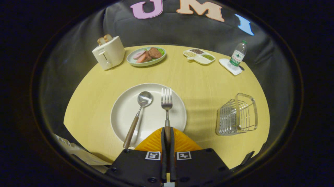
Identify whichever of the fork located at (167, 103) and the white plate located at (122, 114) lies farther from the camera.
[A] the fork
[B] the white plate
[B] the white plate
What's the depth to the point at (195, 69)?
[A] 35.7 cm
[B] 19.3 cm
[A] 35.7 cm
Distance, the white plate located at (122, 114) to the fork located at (167, 103)?
[A] 33.7 cm
[B] 8.1 cm
[C] 16.5 cm
[C] 16.5 cm
Which one is less deep in the scene, the point at (187, 148) or the point at (174, 77)?
[A] the point at (174, 77)
[B] the point at (187, 148)
[B] the point at (187, 148)
The point at (204, 81) or the point at (196, 63): which one is nearer the camera?
[A] the point at (204, 81)
[B] the point at (196, 63)
[A] the point at (204, 81)
How far do you reckon the point at (204, 81) is from the point at (147, 50)?
[A] 425.5 cm
[B] 40.3 cm
[C] 88.5 cm
[D] 194.0 cm
[B] 40.3 cm
What's the distance from my viewpoint to the point at (147, 50)?
[A] 44.7 cm
[B] 27.6 cm
[A] 44.7 cm
Need depth of the point at (187, 77) from the camera.
[A] 33.1 cm
[B] 47.4 cm
[C] 68.0 cm
[A] 33.1 cm
